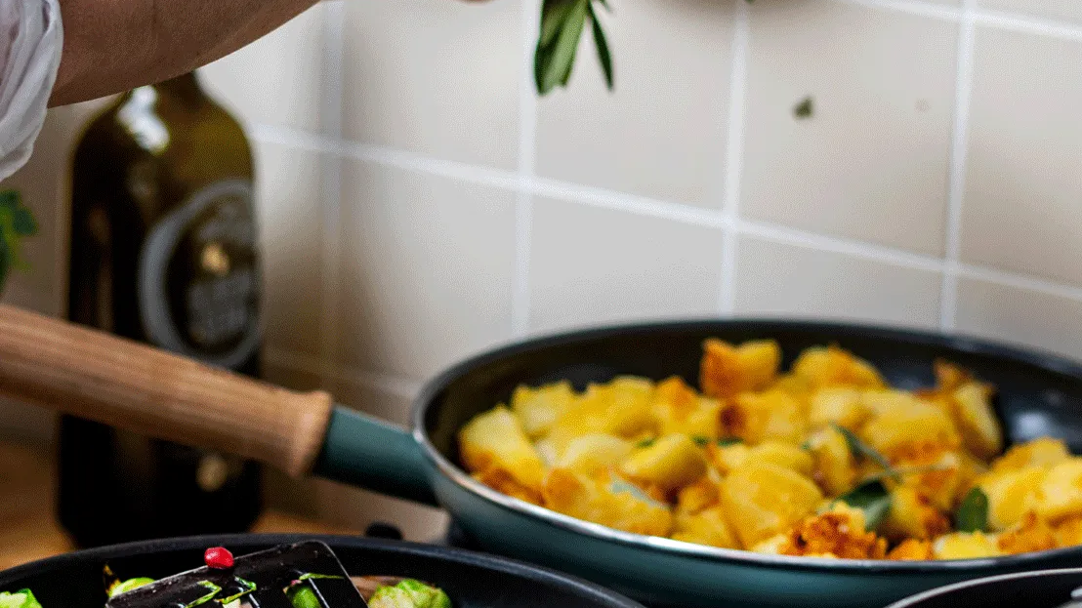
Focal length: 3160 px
Side to side, the width of the olive oil bottle at column 161, row 300 is about 0.08 metres.
In the real world, the longest dimension of the crispy potato chunk at column 827, row 537 is about 0.05 metres.
Between the crispy potato chunk at column 827, row 537 and the olive oil bottle at column 161, row 300, the one that lies farther from the camera is the olive oil bottle.
